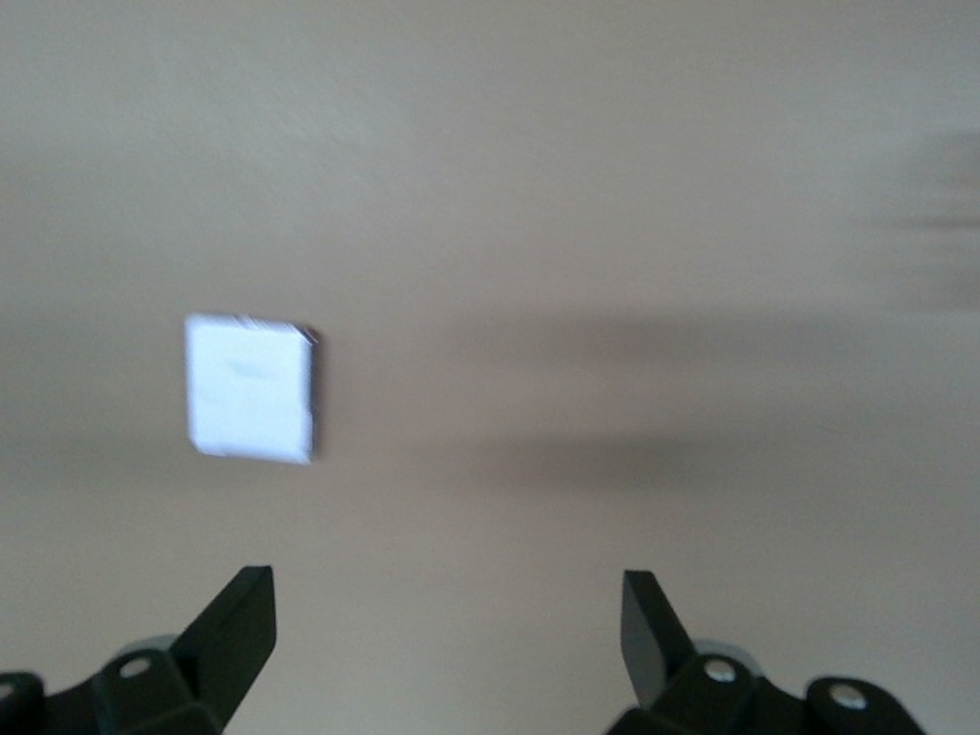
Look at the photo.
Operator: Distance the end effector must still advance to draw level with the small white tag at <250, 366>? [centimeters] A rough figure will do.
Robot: about 21 cm
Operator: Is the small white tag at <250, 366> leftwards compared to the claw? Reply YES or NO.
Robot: YES
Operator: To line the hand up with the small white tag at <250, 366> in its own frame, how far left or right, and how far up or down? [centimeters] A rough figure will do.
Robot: left: 14 cm, then up: 4 cm
